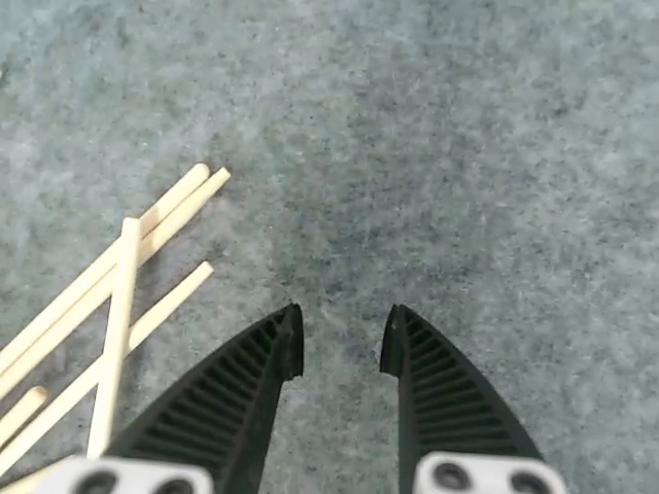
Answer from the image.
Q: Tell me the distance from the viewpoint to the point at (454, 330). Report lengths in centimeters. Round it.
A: 14 cm.
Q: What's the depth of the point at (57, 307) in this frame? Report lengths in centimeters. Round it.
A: It's roughly 15 cm from the lens.
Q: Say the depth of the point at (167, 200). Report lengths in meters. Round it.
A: Close to 0.15 m.
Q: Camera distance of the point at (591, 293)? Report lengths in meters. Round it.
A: It's roughly 0.14 m from the lens.
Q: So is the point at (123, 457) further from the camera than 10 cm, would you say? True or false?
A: False
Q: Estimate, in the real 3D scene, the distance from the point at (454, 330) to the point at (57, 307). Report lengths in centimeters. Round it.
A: Around 12 cm.
